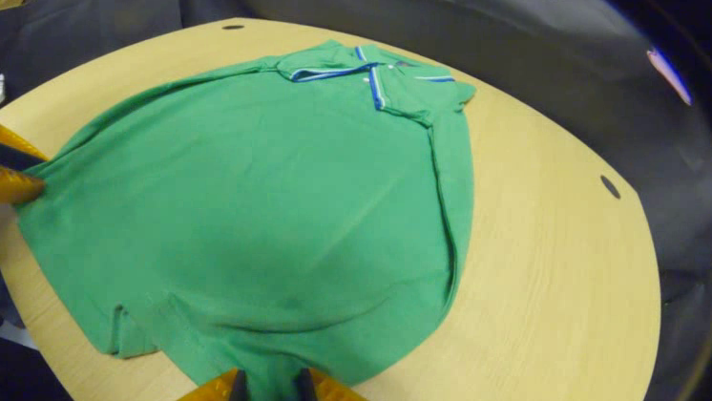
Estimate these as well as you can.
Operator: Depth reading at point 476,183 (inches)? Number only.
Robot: 10.5
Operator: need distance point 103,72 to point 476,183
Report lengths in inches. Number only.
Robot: 23.5
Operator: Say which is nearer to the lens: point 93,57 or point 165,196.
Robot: point 165,196
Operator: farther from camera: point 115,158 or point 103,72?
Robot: point 103,72
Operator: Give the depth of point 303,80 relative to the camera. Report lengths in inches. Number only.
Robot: 13.7
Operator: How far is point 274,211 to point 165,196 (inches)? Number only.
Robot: 3.1
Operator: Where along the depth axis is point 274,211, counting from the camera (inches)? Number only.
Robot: 7.4
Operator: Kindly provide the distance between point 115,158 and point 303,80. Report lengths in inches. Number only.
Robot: 9.4
